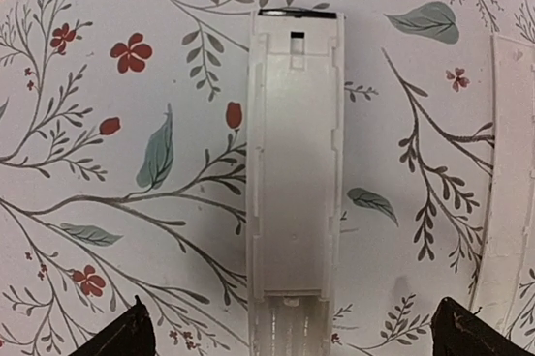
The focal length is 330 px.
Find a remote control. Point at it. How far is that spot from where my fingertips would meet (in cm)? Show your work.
Where the fingertips would meet: pixel (292, 323), depth: about 9.3 cm
Remote control: pixel (295, 166), depth: about 9.7 cm
Forward = object depth - fingertip depth = 9.7 - 9.3 = 0.4 cm
Right of the fingertips: about 0.1 cm
Down from the fingertips: about -4.9 cm
Distance = sqrt(forward^2 + right^2 + down^2) = sqrt(0.4^2 + 0.1^2 + (-4.9)^2) = 4.9 cm
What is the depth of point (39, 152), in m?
0.112
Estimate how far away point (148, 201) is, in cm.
11.7
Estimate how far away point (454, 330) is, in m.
0.077
